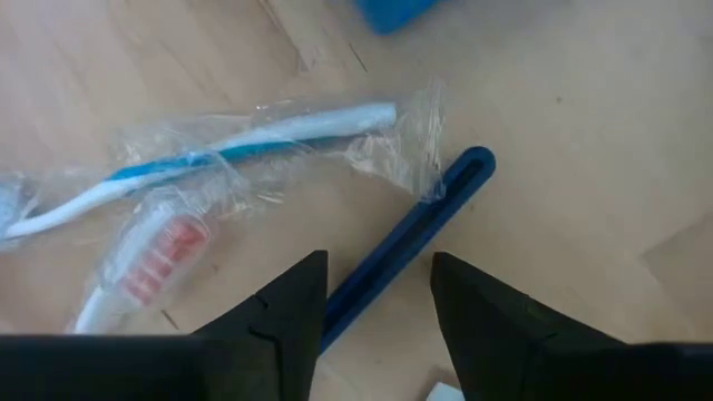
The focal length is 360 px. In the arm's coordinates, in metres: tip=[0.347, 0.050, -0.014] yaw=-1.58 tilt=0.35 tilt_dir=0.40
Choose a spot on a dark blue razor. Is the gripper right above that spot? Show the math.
Dark blue razor: pixel (412, 251)
Where the gripper would land: (388, 263)
Gap right in the picture ≈ 0.007 m
Gap up in the picture ≈ 0.004 m
Picture right, in the arm's axes = (cos(yaw), sin(yaw)) = (cos(-1.58), sin(-1.58)) = (-0.009, -1.000)
Picture up, in the arm's axes = (-sin(yaw), cos(yaw)) = (1.000, -0.009)
Move = gap right · picture right + gap up · picture up = 0.007 · (-0.009, -1.000) + 0.004 · (1.000, -0.009) = (0.004, -0.007) m
New position = tip + move = (0.347, 0.050) + (0.004, -0.007) = (0.351, 0.043) m
Length of the move = √(0.004² + (-0.007)²) = 0.008 m
Lined up (within 0.02 m)? 0.008 < 0.02, so yes
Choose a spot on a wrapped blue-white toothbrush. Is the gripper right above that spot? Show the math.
Wrapped blue-white toothbrush: pixel (223, 150)
Where the gripper would land: (388, 263)
Gap right in the picture ≈ -0.049 m
Gap up in the picture ≈ 0.034 m
Picture right, in the arm's axes = (cos(yaw), sin(yaw)) = (cos(-1.58), sin(-1.58)) = (-0.009, -1.000)
Picture up, in the arm's axes = (-sin(yaw), cos(yaw)) = (1.000, -0.009)
Move = gap right · picture right + gap up · picture up = -0.049 · (-0.009, -1.000) + 0.034 · (1.000, -0.009) = (0.034, 0.049) m
New position = tip + move = (0.347, 0.050) + (0.034, 0.049) = (0.381, 0.099) m
Length of the move = √(0.034² + 0.049²) = 0.060 m
Lined up (within 0.02 m)? 0.060 ≥ 0.02, so no
